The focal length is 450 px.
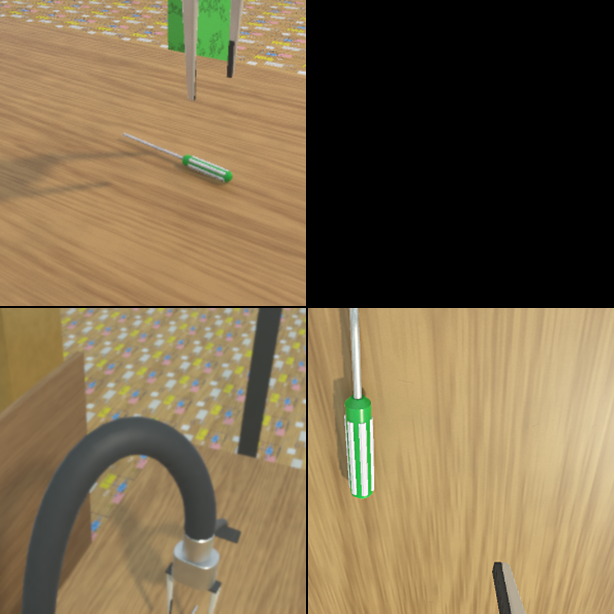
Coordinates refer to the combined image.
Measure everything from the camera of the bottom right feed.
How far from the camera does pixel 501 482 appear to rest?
0.238m

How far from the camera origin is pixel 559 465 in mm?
234

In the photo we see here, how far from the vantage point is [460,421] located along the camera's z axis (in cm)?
21.3

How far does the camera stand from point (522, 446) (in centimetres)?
22.5

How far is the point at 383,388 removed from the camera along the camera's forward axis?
199mm

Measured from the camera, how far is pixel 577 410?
21.5 centimetres

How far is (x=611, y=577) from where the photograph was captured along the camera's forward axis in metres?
0.295

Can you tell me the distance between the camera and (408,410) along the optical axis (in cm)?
20.7
